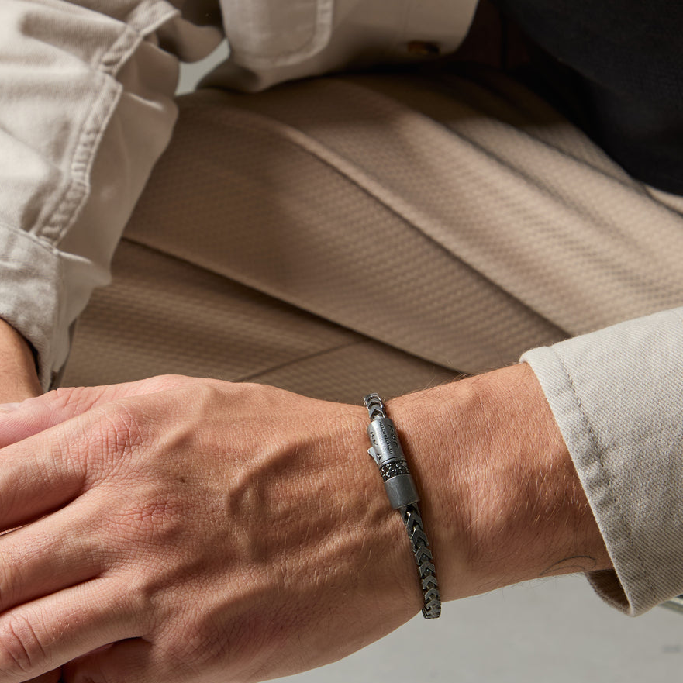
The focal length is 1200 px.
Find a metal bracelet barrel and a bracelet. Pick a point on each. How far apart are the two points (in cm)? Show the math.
Metal bracelet barrel: pixel (391, 463), depth ≈ 35.0 cm
Bracelet: pixel (403, 497), depth ≈ 34.6 cm
Offset across the image ≈ 1.0 cm
Depth offset = 35.0 - 34.6 = 0.4 cm
Total distance = sqrt(offset across the image^2 + depth offset^2) = sqrt(1.0^2 + 0.4^2) = 1.1 cm
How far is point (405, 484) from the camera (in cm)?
34.7
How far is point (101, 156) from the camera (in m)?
0.456
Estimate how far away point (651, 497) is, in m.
0.356
